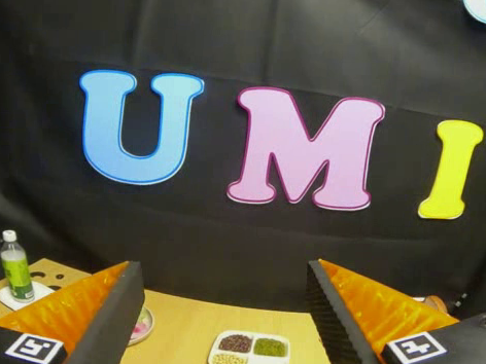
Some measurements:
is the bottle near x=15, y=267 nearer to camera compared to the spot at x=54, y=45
Yes
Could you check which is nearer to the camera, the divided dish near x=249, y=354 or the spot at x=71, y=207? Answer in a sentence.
Looking at the divided dish near x=249, y=354 and the spot at x=71, y=207, what sits nearer the lens is the divided dish near x=249, y=354.
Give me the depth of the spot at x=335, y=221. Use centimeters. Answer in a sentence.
The spot at x=335, y=221 sits 82.8 centimeters from the camera.
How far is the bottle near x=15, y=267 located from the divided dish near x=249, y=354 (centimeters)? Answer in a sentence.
In the real scene, the bottle near x=15, y=267 and the divided dish near x=249, y=354 are separated by 55.0 centimeters, point to point.
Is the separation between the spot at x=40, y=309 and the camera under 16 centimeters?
Yes
